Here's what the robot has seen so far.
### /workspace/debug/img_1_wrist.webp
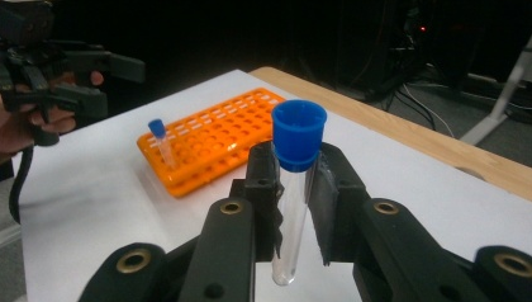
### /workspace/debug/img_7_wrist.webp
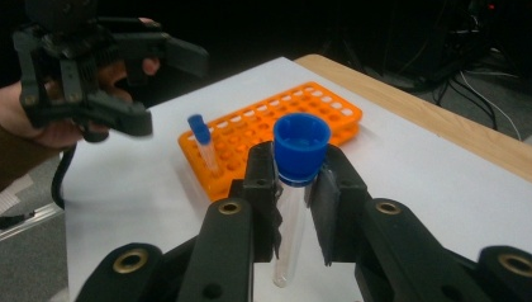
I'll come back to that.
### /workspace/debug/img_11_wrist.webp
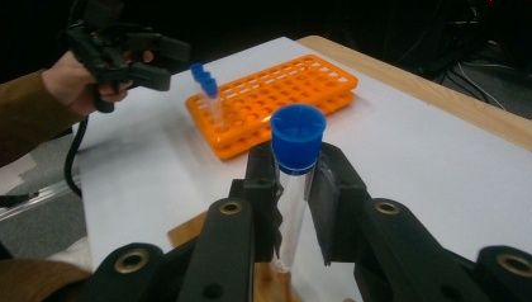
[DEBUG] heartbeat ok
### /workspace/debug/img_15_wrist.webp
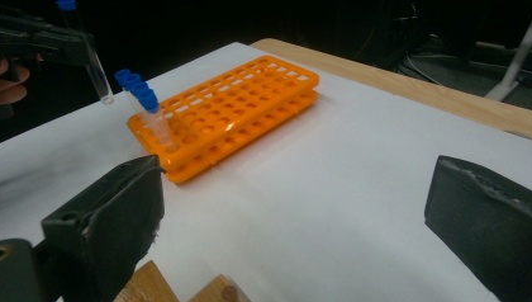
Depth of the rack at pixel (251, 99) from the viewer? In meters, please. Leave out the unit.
0.4

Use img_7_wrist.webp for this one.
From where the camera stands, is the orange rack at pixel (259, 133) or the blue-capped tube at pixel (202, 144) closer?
blue-capped tube

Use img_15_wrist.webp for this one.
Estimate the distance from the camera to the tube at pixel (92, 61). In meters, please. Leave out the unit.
0.3

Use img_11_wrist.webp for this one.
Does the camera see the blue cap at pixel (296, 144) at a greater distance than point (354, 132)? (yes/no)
no

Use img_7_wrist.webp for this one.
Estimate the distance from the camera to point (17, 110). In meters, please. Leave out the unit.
0.2

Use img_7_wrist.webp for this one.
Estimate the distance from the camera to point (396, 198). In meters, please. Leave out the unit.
0.3

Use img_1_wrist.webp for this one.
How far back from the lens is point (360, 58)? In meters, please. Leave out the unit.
1.6

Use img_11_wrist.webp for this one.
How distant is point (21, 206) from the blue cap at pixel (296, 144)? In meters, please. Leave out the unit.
1.6

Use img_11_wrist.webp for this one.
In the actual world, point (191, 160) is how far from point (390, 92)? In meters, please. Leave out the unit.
0.3

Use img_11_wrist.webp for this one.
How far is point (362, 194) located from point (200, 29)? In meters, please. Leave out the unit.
1.2

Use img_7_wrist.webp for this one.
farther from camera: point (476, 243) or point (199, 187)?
point (199, 187)

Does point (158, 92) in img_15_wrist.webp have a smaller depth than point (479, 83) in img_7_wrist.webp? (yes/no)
yes

